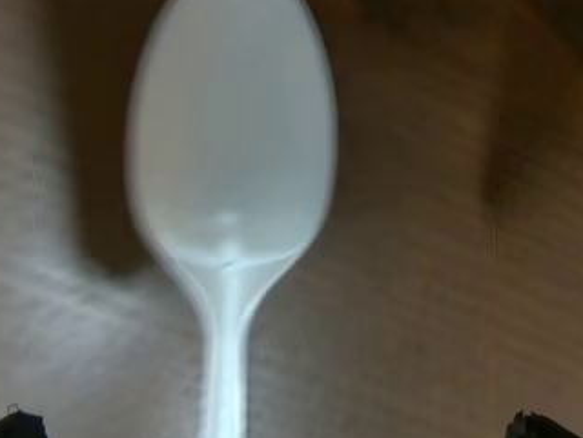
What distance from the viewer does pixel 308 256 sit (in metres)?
0.123

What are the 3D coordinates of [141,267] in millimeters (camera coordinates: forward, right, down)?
(121, -31, 10)

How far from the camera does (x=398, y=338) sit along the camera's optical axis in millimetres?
132

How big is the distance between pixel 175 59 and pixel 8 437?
0.067m

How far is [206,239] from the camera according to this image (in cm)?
11.4

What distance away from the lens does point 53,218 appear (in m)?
0.115

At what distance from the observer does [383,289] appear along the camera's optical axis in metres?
0.128

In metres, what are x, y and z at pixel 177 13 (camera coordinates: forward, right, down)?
(0.103, -0.020, -0.036)

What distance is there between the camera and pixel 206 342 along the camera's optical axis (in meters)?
0.128

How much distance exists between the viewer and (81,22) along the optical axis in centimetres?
10.3

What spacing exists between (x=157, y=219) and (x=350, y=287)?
4.3 centimetres

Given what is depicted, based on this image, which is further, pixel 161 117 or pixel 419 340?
pixel 419 340

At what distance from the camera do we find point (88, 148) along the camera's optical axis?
4.37 inches

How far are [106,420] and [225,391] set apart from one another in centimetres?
2.9

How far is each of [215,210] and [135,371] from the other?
0.145ft

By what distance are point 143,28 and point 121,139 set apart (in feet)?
0.068

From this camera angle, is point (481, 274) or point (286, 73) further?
point (481, 274)

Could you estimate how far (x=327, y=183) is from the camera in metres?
0.114

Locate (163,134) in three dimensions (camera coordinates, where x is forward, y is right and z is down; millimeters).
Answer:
(110, -24, -16)

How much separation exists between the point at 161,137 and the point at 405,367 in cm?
7.5
